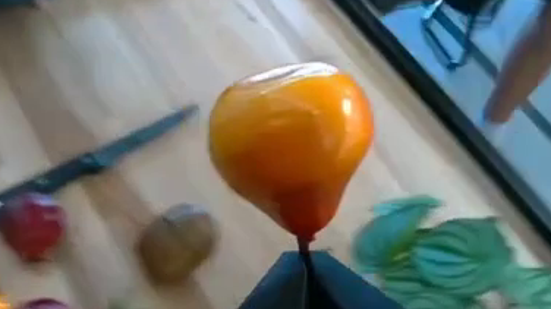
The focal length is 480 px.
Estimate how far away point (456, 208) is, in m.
0.47
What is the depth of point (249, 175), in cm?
9.8
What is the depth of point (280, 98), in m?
0.10
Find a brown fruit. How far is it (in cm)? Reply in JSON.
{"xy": [179, 236], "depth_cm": 34.9}
